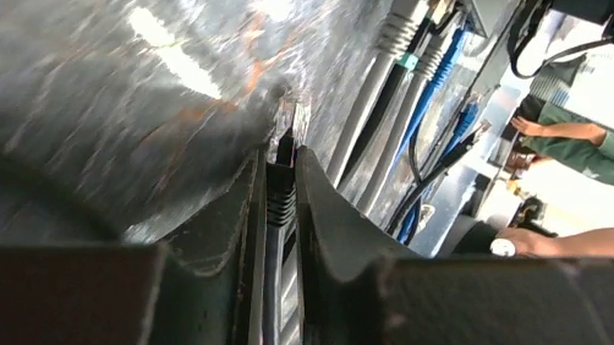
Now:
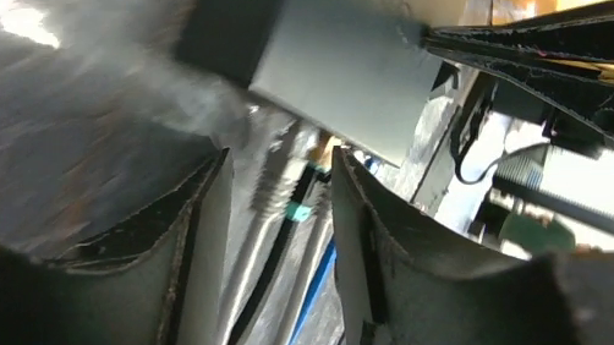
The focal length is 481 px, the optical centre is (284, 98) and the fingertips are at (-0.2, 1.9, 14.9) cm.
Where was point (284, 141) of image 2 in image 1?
out of view
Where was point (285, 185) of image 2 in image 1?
[409, 27]
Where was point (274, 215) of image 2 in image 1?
[395, 56]
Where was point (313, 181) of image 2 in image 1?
[425, 32]
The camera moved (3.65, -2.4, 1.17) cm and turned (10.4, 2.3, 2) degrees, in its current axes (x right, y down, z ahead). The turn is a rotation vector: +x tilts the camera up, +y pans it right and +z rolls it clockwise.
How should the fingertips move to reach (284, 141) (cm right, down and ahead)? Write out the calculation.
Match in image 1: out of view, so can't triangulate
Estimated depth ≈ 16.0 cm
Right of the camera = (x - centre x) · depth / focal length = (284 - 284) · 16.0 / 481 = 0.0 cm
Down from the camera = (y - centre y) · depth / focal length = (141 - 98) · 16.0 / 481 = 1.4 cm
Offset = (right, down, depth) - fingertips = (0.0, 1.4, 16.0) - (-0.2, 1.9, 14.9) = (0.2, -0.5, 1.1) cm
Would closing now pinch that exact spot? maybe
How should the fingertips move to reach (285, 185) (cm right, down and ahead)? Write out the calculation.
Match in image 1: (409, 27)
Lens distortion: small
Without the rotation = (409, 27) rotated by (-10.4, -2.3, -2) degrees = (386, 111)
Parallax in x = 386 - 285 = 101 px
Pixels from centre = 386 - 284 = 102 px
Depth = (focal length · move right - pixels from centre · move ahead) / parallax = (481 · 3.65 - 102 · 1.17) / 101 = (1755.65 - 119.34) / 101 = 1636.31 / 101 = 16.2 cm
Right of the camera = (x - centre x) · depth / focal length = (285 - 284) · 16.2 / 481 = 0.0 cm
Down from the camera = (y - centre y) · depth / focal length = (185 - 98) · 16.2 / 481 = 2.9 cm
Offset = (right, down, depth) - fingertips = (0.0, 2.9, 16.2) - (-0.2, 1.9, 14.9) = (0.2, 1.0, 1.3) cm
Would closing now pinch that exact spot? maybe
